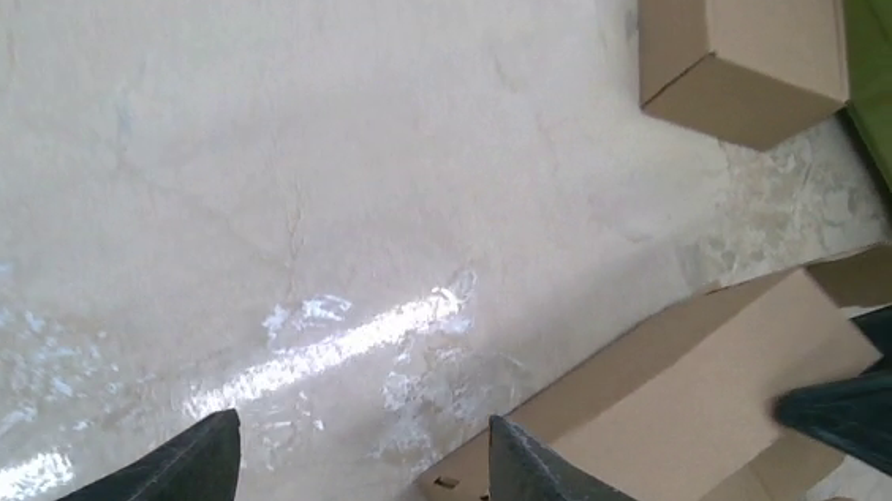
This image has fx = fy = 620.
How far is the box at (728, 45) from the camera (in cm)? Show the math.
Real size ≈ 12.5 cm
Endpoints: (639, 45), (843, 45)
Size in pixels = 843 - 639 = 204 px
Depth = focal length * real size / size in pixels = 620 * 12.5 / 204 = 38.0 cm
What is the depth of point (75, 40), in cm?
30.1
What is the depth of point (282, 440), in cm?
29.1
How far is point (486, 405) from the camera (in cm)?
32.8
